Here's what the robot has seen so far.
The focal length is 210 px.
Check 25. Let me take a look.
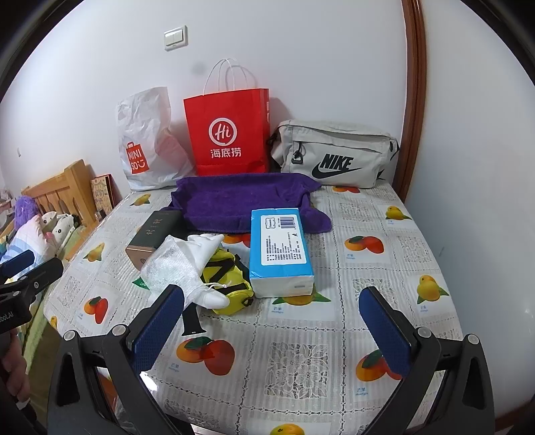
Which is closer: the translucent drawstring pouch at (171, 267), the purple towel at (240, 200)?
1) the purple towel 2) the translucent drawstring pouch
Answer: 2) the translucent drawstring pouch
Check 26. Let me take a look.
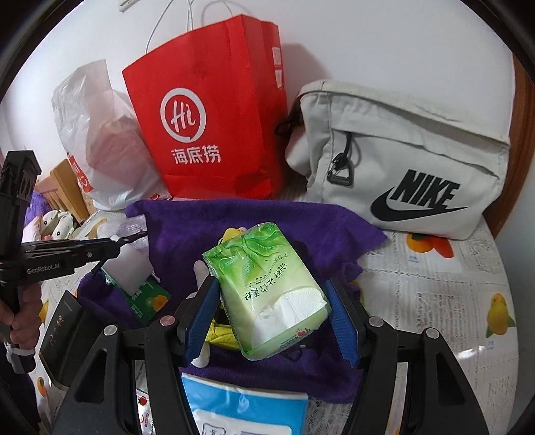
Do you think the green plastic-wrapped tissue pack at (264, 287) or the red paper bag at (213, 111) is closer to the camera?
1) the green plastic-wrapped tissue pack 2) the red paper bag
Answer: 1) the green plastic-wrapped tissue pack
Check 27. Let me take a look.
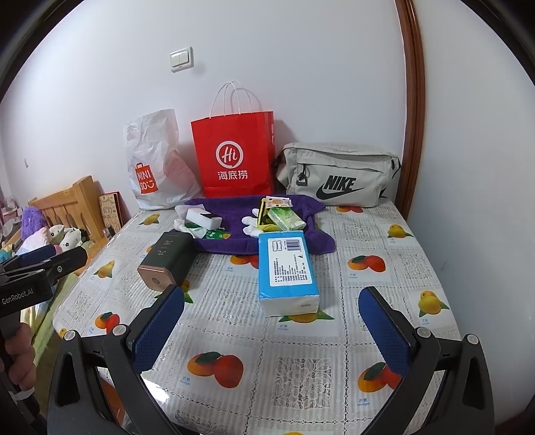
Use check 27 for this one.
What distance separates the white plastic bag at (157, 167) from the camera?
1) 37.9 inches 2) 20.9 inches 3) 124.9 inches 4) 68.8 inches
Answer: 2) 20.9 inches
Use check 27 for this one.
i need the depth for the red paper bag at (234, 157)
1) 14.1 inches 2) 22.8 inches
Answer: 2) 22.8 inches
